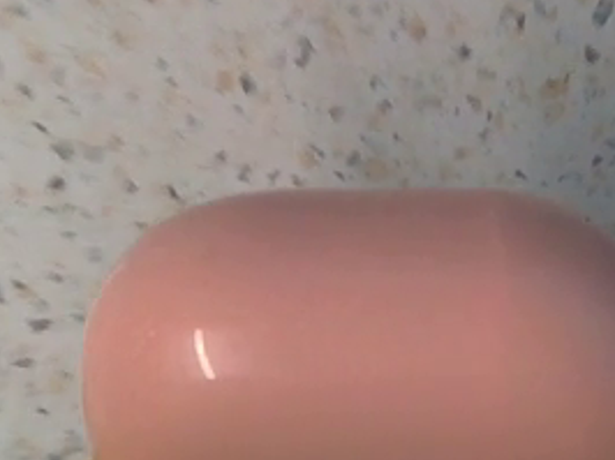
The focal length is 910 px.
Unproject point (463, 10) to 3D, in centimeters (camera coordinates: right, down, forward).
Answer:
(2.6, -3.7, 15.0)

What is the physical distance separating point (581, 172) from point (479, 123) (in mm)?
20

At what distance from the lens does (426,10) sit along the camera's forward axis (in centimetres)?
14.9

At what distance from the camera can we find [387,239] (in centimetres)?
6.2

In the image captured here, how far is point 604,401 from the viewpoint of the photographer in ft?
0.19

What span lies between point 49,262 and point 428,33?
7.4 centimetres

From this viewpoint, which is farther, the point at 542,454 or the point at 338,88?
the point at 338,88

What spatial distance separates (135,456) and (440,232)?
2.6 centimetres

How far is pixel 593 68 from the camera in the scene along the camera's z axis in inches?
6.01

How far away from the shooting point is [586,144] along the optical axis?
0.509 ft

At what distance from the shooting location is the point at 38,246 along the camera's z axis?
153 mm

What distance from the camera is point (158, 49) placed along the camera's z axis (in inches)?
5.84

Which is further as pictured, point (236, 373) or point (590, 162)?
point (590, 162)

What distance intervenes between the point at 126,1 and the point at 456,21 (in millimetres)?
55

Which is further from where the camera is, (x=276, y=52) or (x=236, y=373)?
(x=276, y=52)

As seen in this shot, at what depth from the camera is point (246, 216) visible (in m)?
0.07

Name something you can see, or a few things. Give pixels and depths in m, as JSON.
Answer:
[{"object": "salmon-pink charging case", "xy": [380, 424], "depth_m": 0.061}]

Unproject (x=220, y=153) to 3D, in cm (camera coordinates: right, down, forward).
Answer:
(-1.4, -1.3, 15.2)
